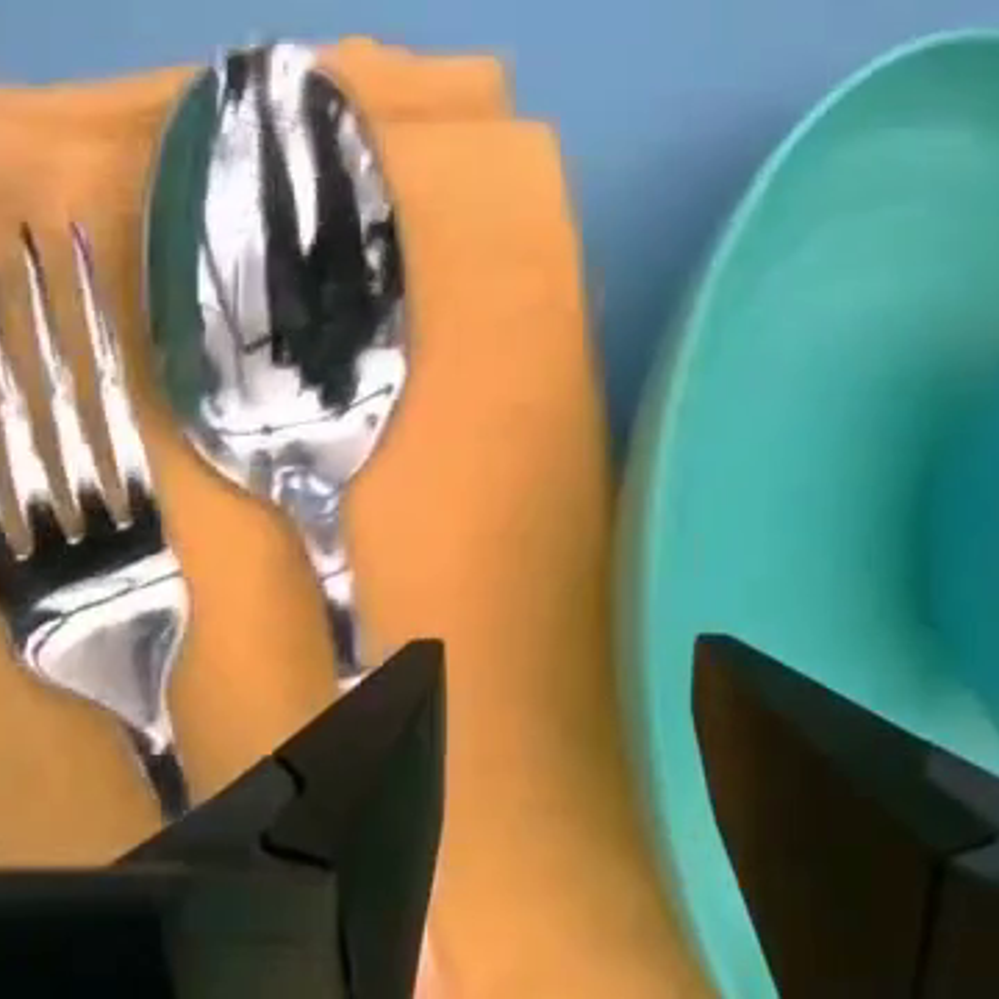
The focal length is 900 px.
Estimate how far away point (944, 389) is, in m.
0.211
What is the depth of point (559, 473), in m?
0.163
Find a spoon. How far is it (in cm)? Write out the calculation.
Location: (270, 226)
Endpoints: (162, 372), (406, 362)
Size in the image = sqrt((406 - 162)^2 + (372 - 362)^2) = 244 px
Physical size ≈ 3.7 cm
Distance from the camera = focal length * physical size / size in the image = 900 * 3.7 / 244 = 13.6 cm
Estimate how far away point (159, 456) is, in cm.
12.9
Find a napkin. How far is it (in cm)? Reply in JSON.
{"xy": [481, 495], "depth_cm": 15.6}
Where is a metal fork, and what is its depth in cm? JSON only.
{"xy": [87, 581], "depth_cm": 12.2}
